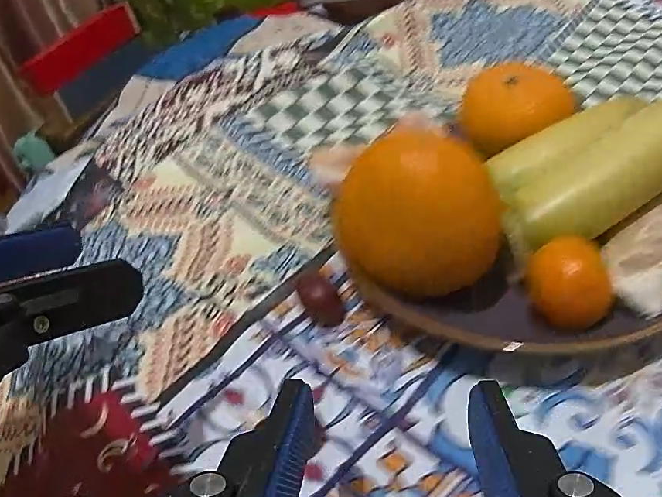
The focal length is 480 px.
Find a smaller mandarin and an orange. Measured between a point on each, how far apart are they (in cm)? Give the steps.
Smaller mandarin: at (570, 288), depth ≈ 15.5 cm
Orange: at (415, 211), depth ≈ 16.1 cm
Offset across the image ≈ 5.9 cm
Depth offset = 16.1 − 15.5 = 0.6 cm
Total distance = √(offset across the image² + depth offset²) = √(5.9² + 0.6²) = 5.9 cm
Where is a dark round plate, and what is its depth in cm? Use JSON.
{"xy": [488, 316], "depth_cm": 18.2}
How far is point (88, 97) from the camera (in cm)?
88.1
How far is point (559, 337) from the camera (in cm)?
15.8
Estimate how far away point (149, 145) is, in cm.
37.1
